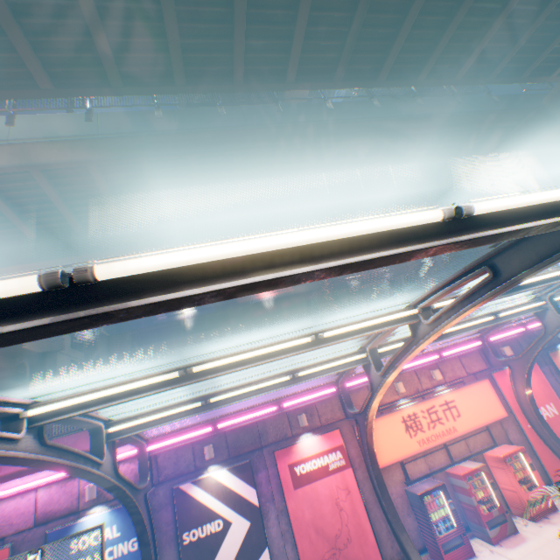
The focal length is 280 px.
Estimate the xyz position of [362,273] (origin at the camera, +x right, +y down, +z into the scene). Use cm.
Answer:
(1152, -91, 3900)

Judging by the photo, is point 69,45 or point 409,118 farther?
point 409,118

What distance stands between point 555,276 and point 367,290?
31439mm

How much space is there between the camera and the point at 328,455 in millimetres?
10453

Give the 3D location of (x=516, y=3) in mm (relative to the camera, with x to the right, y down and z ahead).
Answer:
(7892, -9205, 9336)

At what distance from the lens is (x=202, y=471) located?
9.83 m

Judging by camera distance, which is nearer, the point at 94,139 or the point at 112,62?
the point at 112,62

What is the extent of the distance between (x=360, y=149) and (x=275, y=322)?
24.1m

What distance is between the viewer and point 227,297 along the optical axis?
68.5 inches

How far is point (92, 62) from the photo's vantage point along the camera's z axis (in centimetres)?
769

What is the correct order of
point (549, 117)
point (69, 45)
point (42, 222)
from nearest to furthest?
point (69, 45) → point (42, 222) → point (549, 117)

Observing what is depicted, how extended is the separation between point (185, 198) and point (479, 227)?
12670mm

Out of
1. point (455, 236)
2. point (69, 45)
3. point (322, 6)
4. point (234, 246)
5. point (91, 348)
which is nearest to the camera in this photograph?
point (234, 246)

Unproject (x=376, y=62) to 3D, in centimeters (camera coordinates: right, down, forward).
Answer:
(343, -770, 992)

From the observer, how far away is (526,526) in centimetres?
958

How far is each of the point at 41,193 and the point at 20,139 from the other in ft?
6.13

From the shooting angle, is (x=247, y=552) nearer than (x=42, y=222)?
Yes

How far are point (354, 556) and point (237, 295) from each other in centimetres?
1211

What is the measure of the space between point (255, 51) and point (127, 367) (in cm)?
3083

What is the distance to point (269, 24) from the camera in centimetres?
795

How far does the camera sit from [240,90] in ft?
29.8

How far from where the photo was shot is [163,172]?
37.6 ft

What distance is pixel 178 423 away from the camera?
10.4 meters
